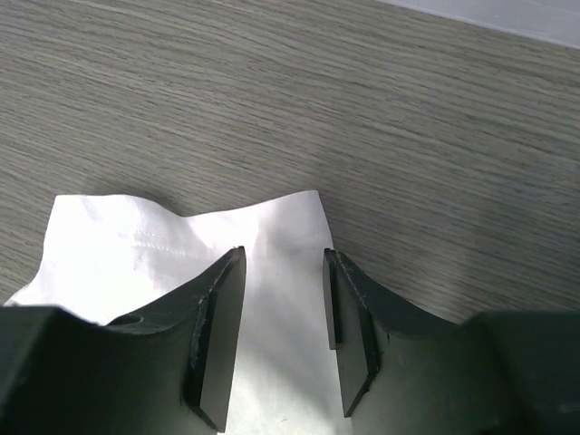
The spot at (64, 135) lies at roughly 20.4 centimetres from the camera.
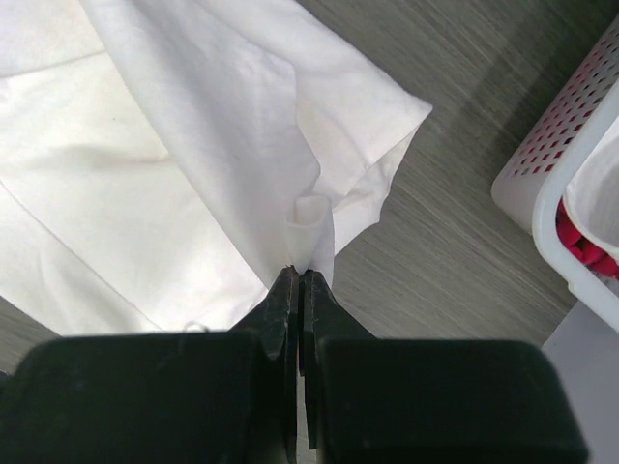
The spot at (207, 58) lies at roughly 23.0 centimetres from the camera.
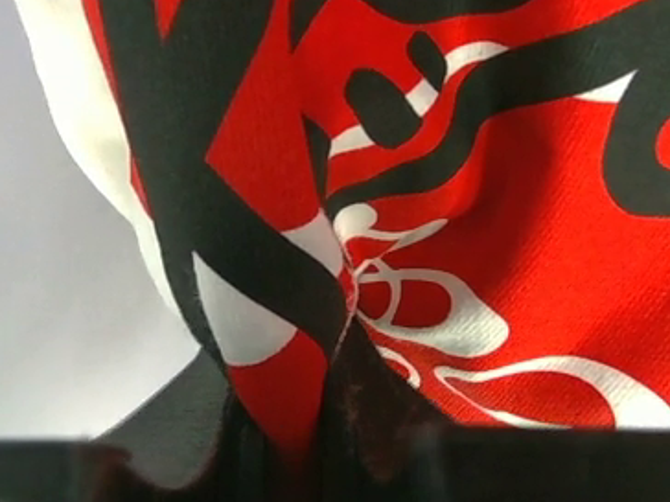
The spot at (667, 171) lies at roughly 9.6 centimetres from the camera.
